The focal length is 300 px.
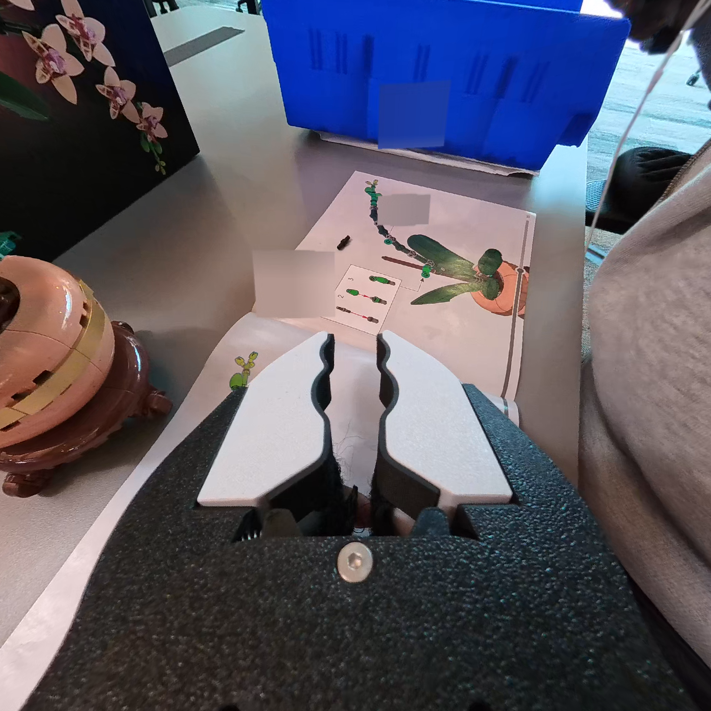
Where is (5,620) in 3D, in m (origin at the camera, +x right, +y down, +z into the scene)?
(-0.140, 0.106, 0.119)

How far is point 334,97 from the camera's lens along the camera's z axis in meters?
0.287

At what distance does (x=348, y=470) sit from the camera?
0.152m

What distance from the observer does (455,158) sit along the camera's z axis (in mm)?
312

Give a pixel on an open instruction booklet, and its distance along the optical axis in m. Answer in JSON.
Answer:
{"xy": [454, 308], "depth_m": 0.211}

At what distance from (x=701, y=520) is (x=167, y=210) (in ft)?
1.249

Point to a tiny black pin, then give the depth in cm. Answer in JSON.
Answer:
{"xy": [343, 242], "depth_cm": 24.1}

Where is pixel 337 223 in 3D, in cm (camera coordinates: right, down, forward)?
(-1.5, -11.3, 25.6)

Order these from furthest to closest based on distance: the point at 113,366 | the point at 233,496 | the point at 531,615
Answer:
the point at 113,366 → the point at 233,496 → the point at 531,615

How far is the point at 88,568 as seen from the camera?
0.129 meters

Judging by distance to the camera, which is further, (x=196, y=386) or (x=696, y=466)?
(x=196, y=386)

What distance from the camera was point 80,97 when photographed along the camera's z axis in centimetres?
20.4

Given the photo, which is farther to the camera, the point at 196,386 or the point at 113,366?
the point at 196,386

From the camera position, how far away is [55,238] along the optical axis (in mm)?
220

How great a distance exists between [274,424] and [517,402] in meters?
0.150

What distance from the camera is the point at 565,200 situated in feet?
0.930

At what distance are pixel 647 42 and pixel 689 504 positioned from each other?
424 millimetres

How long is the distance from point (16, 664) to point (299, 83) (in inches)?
16.54

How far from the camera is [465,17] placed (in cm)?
21.9
